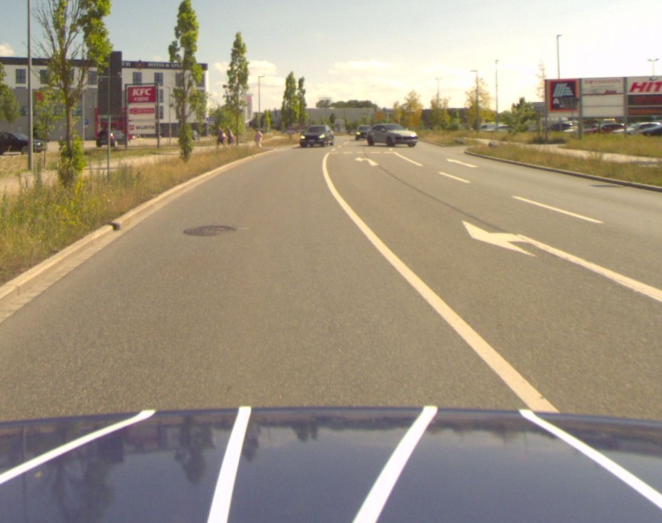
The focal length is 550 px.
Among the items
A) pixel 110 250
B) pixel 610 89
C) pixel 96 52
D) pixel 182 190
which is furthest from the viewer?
pixel 610 89

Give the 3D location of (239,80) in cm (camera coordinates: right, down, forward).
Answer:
(-541, -1041, 3033)

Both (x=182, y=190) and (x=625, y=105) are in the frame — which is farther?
(x=625, y=105)

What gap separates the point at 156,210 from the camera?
1072 centimetres

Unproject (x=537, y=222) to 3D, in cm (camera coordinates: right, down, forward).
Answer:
(325, -71, 967)

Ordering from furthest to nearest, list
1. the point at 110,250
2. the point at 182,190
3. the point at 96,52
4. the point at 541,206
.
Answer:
the point at 182,190 > the point at 541,206 > the point at 96,52 > the point at 110,250

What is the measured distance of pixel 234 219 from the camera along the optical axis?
9839mm

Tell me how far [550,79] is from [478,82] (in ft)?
61.9

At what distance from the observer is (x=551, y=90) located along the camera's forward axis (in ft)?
133

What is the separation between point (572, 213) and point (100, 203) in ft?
27.8

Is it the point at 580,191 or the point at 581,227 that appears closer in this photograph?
the point at 581,227

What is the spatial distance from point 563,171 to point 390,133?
21883 mm

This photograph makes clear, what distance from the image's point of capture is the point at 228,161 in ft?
74.8

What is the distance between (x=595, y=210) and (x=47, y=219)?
31.9ft

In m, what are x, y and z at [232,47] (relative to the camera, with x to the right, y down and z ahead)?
(-5.69, -12.04, 29.24)

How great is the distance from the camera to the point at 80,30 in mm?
9653

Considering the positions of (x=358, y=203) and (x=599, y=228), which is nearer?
(x=599, y=228)

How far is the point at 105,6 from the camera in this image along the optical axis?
9.59 metres

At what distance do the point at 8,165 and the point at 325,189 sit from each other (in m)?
21.7

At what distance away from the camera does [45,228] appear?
8251 millimetres

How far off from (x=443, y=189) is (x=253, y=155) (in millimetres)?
16188

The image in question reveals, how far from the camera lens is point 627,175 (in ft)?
50.7

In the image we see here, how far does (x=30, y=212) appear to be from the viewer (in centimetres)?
809
